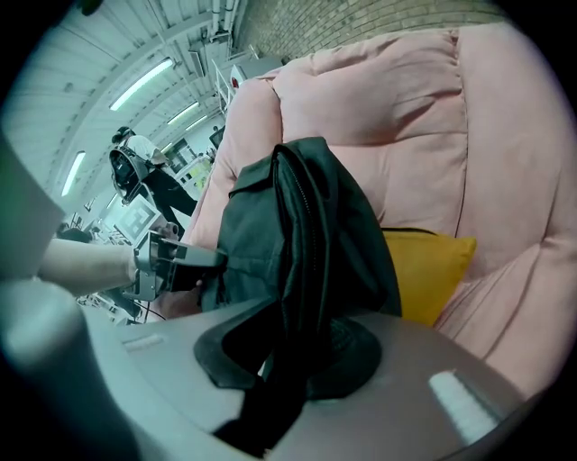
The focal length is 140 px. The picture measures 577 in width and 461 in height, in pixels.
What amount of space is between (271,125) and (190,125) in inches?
266.05

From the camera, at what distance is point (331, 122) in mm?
197

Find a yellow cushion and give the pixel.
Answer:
[427,271]

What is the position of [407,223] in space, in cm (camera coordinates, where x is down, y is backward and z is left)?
(-1.0, -15.4, -16.6)

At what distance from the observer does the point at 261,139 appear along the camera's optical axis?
0.910ft

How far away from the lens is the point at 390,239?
0.129 metres

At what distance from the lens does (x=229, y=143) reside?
0.932ft

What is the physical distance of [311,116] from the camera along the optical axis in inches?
8.22

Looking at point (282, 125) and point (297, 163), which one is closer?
point (297, 163)

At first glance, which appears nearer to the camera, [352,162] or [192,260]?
[192,260]

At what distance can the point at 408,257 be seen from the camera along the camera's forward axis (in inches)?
4.37

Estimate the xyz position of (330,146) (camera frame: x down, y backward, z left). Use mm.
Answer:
(-167, -236, -84)

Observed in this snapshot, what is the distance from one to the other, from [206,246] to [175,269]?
0.317 feet

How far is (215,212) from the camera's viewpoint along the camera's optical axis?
0.293 meters

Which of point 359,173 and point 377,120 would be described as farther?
point 359,173

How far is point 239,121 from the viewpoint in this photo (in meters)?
0.269

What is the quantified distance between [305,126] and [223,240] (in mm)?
262

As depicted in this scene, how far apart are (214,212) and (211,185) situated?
0.080m
